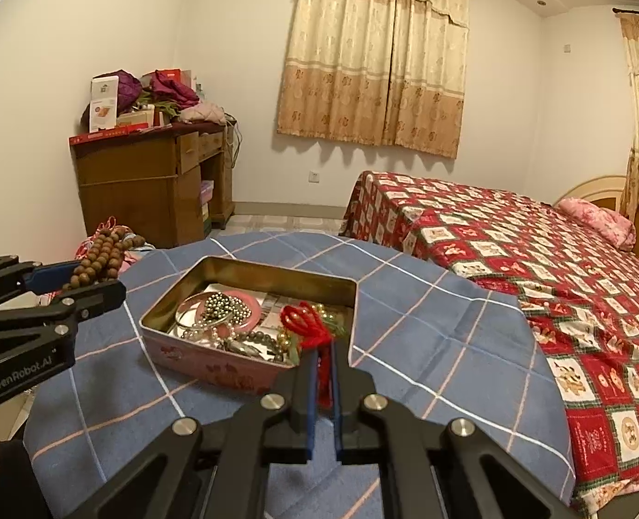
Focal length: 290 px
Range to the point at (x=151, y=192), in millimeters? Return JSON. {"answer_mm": 1064}
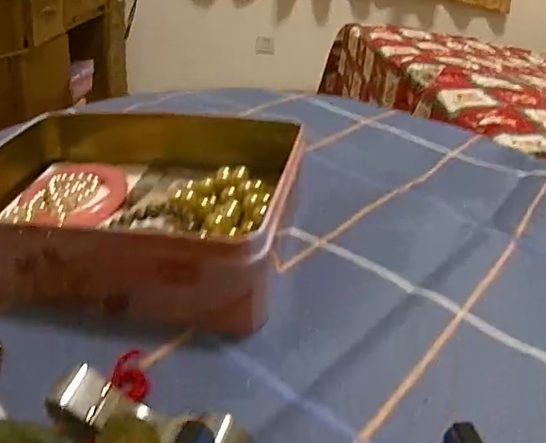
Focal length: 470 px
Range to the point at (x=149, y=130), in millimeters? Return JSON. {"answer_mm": 325}
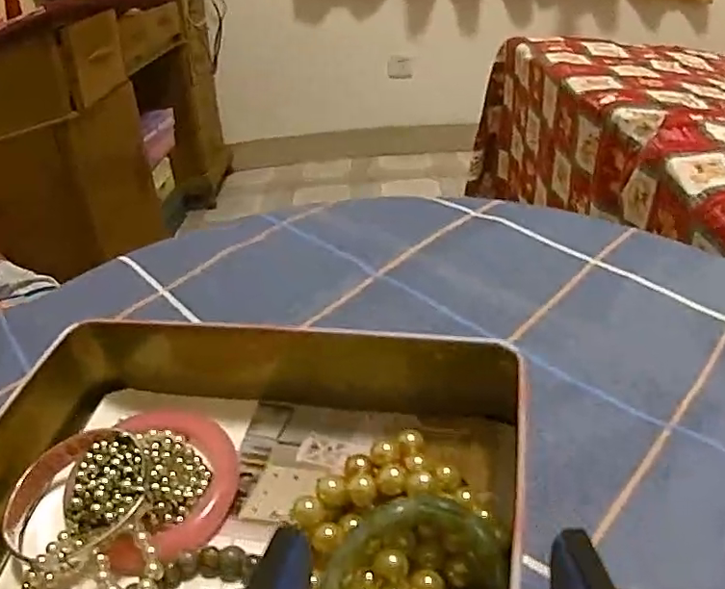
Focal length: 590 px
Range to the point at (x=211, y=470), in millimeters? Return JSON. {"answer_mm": 223}
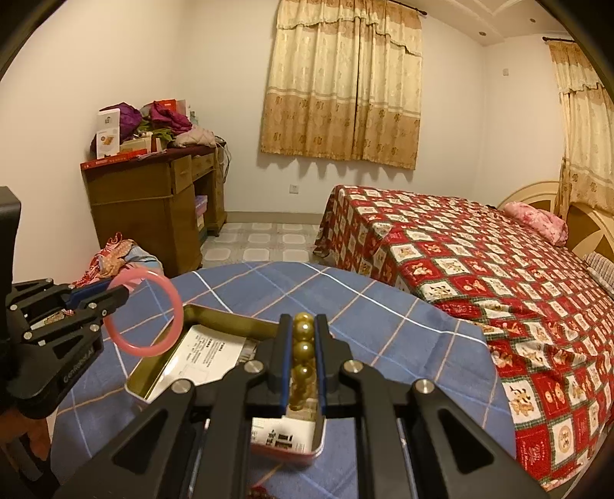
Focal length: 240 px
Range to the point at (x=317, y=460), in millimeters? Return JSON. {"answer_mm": 167}
